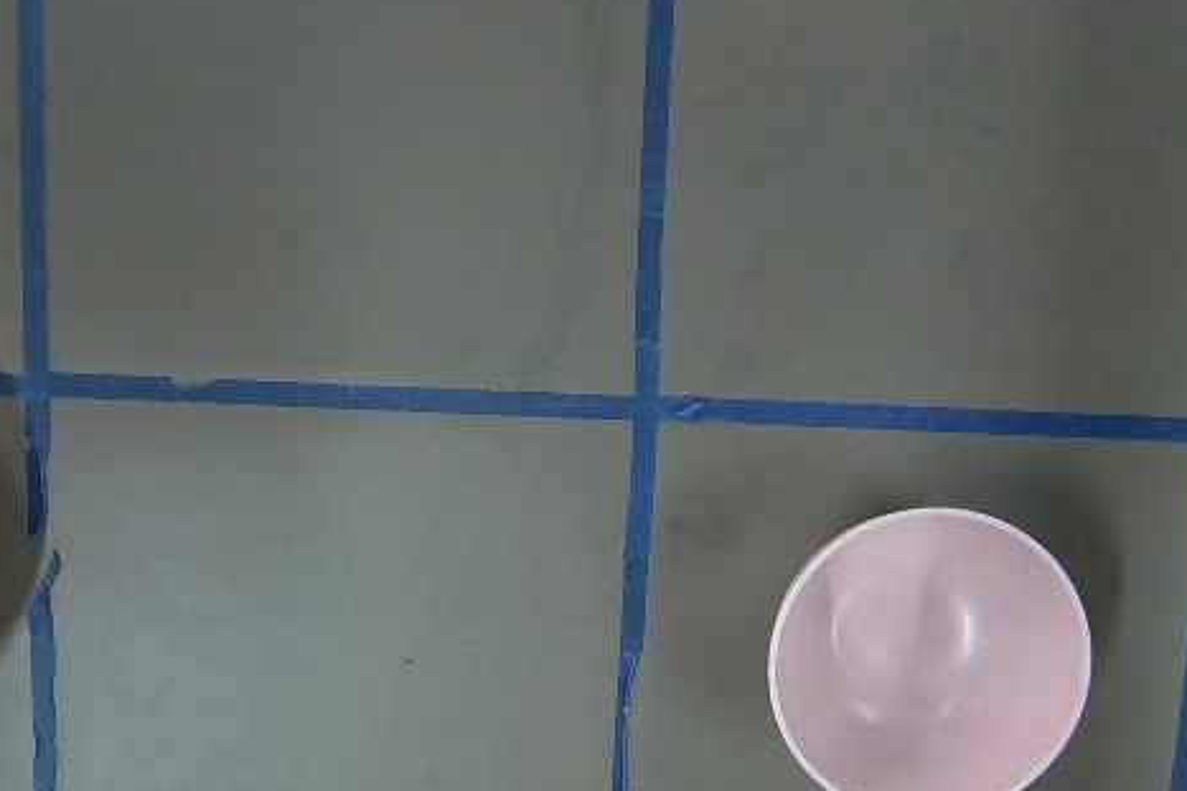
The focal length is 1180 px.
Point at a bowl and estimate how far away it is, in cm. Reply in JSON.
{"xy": [934, 652], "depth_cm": 49.6}
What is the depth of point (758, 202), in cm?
46.6
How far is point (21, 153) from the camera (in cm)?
46.1
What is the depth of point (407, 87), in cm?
45.8
